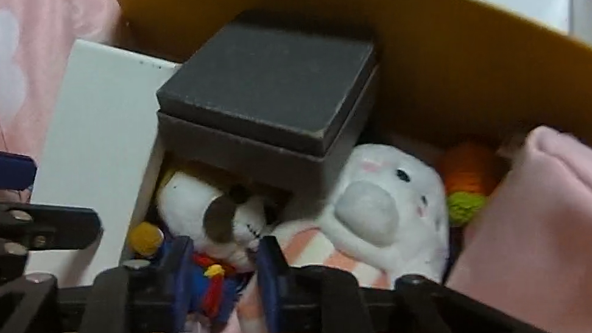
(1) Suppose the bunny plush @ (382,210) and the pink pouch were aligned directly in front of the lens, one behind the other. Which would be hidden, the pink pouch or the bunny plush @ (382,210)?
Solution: the bunny plush
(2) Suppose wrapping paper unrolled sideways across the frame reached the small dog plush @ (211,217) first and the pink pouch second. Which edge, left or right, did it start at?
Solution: left
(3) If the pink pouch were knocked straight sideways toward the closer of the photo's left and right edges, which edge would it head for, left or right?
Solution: right
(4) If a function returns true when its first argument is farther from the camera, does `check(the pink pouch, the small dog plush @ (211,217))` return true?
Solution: no
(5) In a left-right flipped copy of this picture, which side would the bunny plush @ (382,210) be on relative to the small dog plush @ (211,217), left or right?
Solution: left
